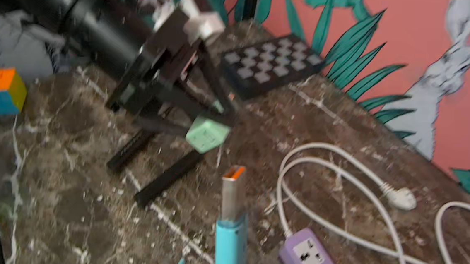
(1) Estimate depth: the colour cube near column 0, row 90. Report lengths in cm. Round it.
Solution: The depth is 48 cm.
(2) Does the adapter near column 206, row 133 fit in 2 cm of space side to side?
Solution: No.
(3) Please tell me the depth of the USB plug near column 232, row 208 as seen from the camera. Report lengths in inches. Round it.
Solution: Somewhere near 3 in.
